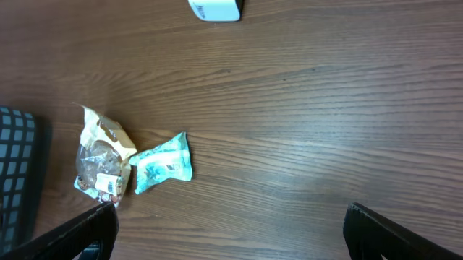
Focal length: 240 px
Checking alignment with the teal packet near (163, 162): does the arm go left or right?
Left, that's it.

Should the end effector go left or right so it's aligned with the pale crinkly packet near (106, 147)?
From what I can see, left.

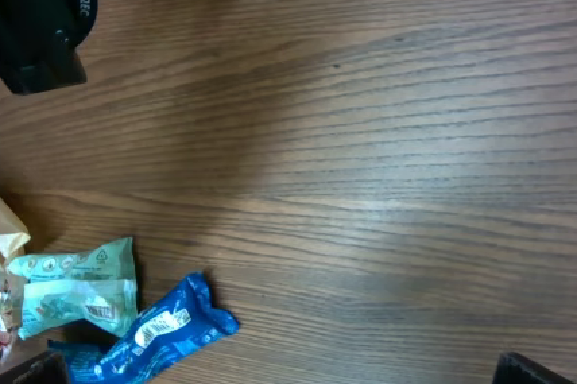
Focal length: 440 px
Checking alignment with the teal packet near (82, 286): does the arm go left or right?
Left, that's it.

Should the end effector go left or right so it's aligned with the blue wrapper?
From what I can see, left.

